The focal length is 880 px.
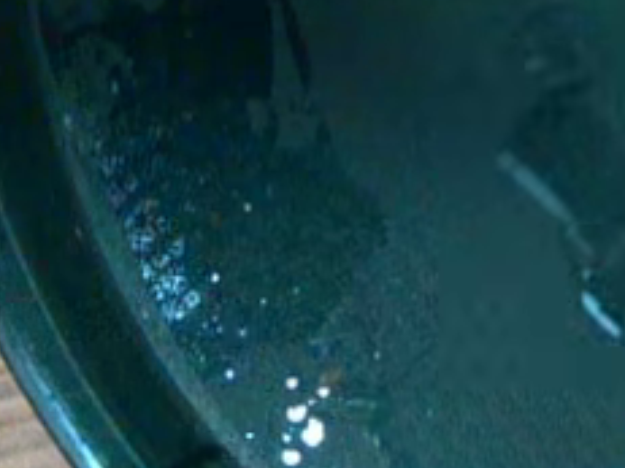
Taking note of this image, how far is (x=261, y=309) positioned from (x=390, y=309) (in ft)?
0.08

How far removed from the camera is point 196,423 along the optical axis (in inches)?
6.55

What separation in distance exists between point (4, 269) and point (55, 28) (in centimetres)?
4.0

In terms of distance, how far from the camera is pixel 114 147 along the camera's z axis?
0.16 metres

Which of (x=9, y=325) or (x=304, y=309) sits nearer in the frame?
(x=9, y=325)

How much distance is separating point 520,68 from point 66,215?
0.08 m

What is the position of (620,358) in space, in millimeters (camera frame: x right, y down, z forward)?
(63, 25, 173)

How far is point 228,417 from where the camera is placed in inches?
6.62

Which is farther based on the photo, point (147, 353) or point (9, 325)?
point (147, 353)

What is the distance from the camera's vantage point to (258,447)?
0.17 m

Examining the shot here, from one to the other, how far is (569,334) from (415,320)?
0.03 meters

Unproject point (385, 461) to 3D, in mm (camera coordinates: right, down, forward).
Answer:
(15, 44, 172)

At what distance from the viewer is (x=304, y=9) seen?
0.15 meters

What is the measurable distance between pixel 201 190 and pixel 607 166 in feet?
0.25

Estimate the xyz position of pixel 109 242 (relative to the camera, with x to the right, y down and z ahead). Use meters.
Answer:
(-0.034, 0.001, 0.159)

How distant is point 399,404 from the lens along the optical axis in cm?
17.0

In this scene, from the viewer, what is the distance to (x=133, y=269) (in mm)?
160

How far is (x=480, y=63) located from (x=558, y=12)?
18 millimetres

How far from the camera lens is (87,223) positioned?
15.7 centimetres

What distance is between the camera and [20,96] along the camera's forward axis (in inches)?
5.82
